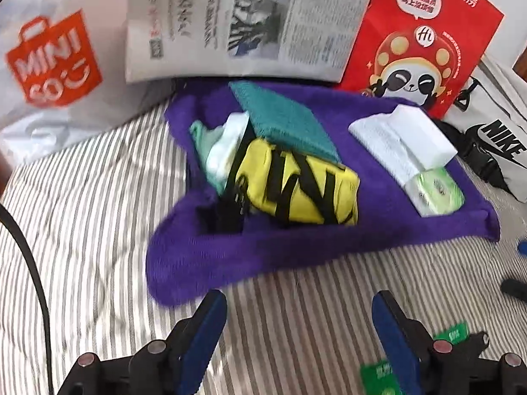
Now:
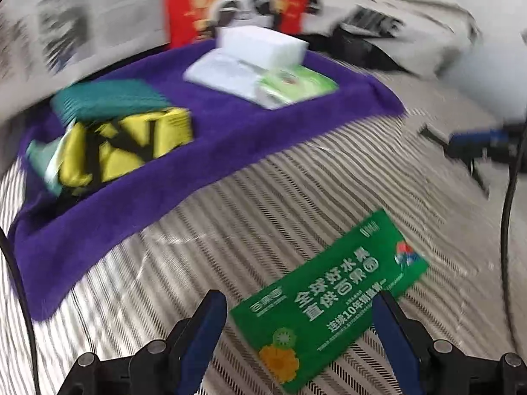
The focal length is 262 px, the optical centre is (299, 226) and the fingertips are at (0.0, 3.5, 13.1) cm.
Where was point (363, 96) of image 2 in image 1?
[479, 220]
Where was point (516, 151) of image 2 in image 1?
out of view
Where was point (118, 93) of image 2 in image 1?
[300, 122]
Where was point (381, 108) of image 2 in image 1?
[485, 232]
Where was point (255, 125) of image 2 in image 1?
[410, 225]
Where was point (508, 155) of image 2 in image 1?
out of view
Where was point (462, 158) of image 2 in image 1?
[519, 298]
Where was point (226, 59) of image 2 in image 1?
[390, 132]
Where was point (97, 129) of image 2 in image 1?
[280, 155]
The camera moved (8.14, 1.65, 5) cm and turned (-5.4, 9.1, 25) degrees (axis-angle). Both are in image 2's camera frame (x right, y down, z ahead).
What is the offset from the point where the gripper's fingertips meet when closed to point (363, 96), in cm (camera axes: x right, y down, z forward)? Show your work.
Same point in image 1: (479, 220)
Lens distortion: too large to triangulate
Depth ≈ 23.5 cm
Right of the camera ≈ 6.4 cm
Down from the camera ≈ -13.1 cm
Offset = (right, down, depth) − fingertips = (6.4, -13.1, 23.5) − (0.0, 3.5, 13.1) = (6.4, -16.6, 10.4) cm
Between the fingers? no
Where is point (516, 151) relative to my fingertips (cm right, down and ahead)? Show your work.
Same point in image 1: out of view, so can't triangulate
Depth ≈ 13.1 cm
Right of the camera ≈ 15.3 cm
Down from the camera ≈ -5.3 cm
Offset = (right, down, depth) − fingertips = (15.3, -5.3, 13.1) − (0.0, 3.5, 13.1) = (15.3, -8.8, 0.0) cm
Between the fingers? no
